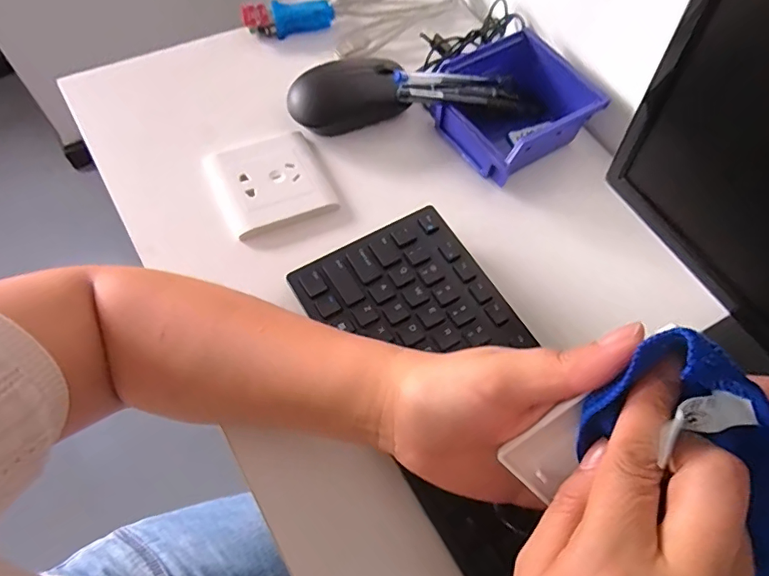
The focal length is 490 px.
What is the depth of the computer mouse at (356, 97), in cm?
42.1
